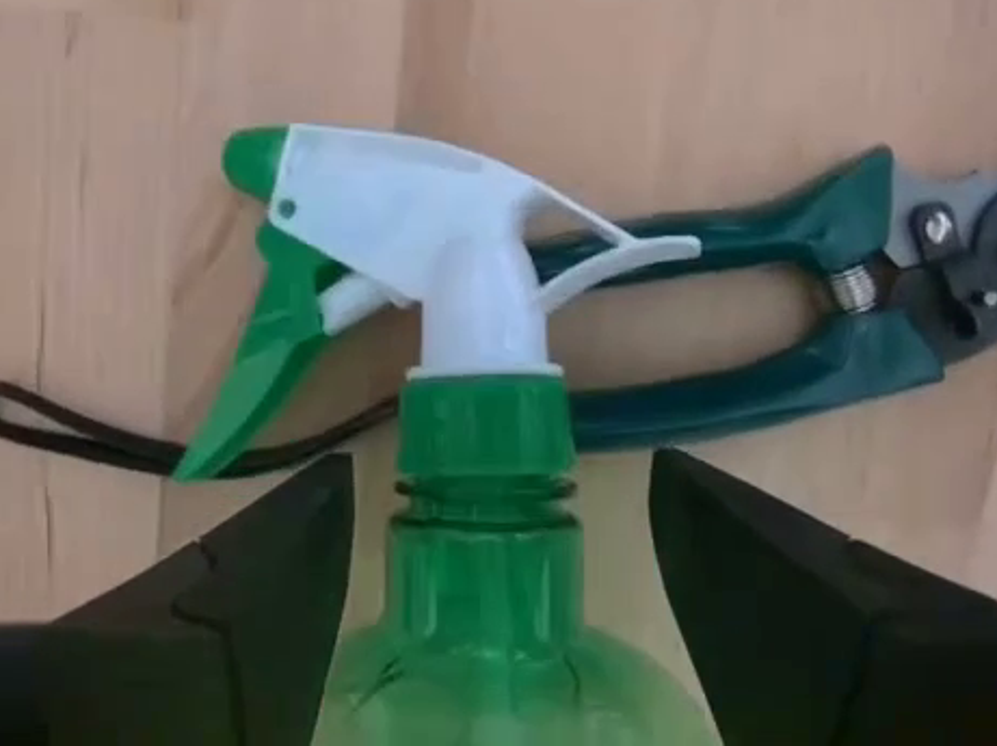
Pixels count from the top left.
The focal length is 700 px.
[INFO] in-plane offset from the gripper's centerline to the spray bottle at [479, 552]: Left 0.005 meters; down 0.008 meters
[INFO] the shears at [853, 366] distance (gripper tips): 0.081 meters
[INFO] the spray bottle at [479, 552] z distance from camera: 0.105 meters
